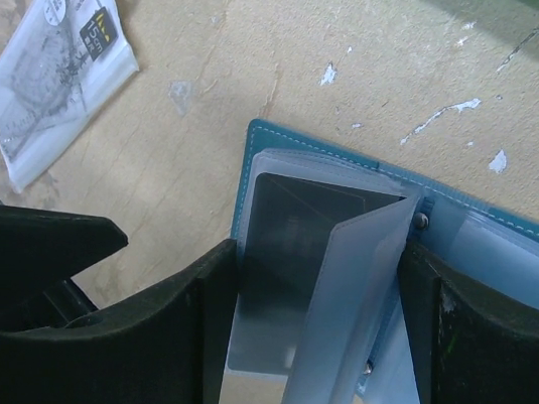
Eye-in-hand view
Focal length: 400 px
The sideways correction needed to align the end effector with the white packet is 5.8 in left.
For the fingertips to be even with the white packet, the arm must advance 5.1 in.
